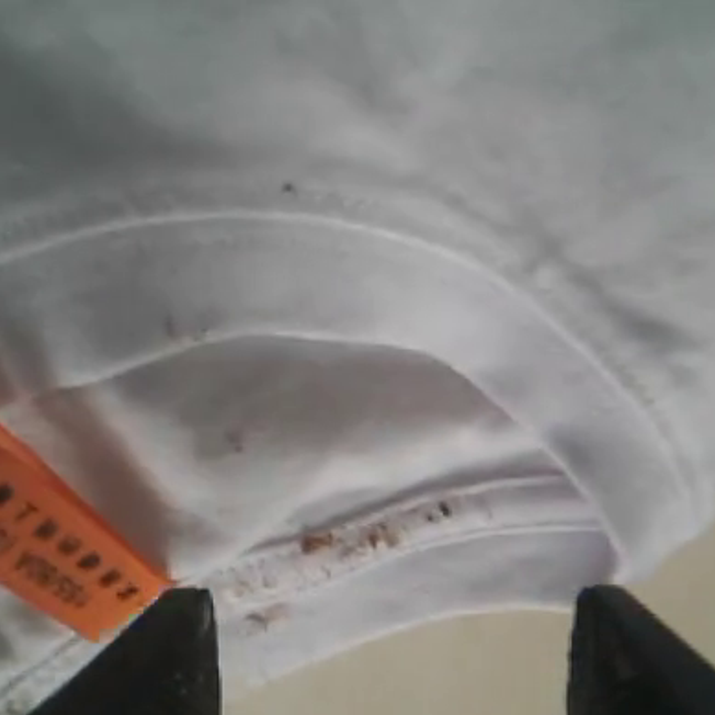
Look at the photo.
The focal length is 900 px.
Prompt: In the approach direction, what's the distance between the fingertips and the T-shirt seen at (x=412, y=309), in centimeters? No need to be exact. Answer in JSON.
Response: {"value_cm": 3}

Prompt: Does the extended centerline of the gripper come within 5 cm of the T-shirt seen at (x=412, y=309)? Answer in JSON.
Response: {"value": true}

